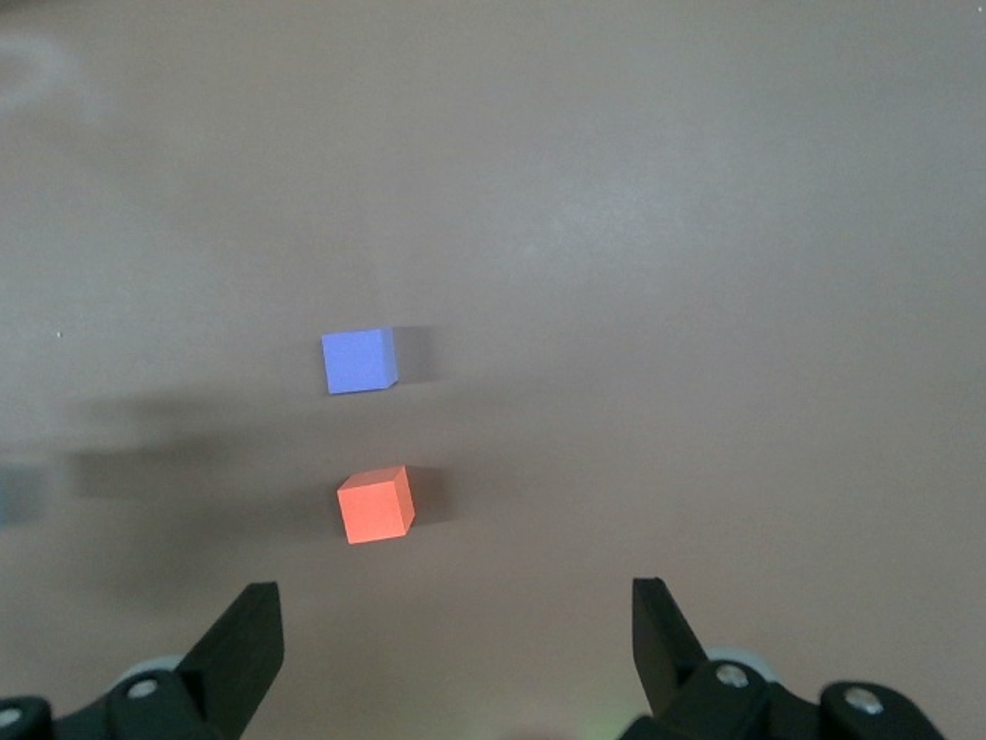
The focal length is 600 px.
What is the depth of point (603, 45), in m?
0.611
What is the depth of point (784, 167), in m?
0.620
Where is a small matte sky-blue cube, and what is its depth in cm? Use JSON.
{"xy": [361, 358], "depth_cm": 60.1}
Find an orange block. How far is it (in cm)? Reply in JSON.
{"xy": [375, 500], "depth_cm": 62.2}
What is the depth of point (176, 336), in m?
0.672
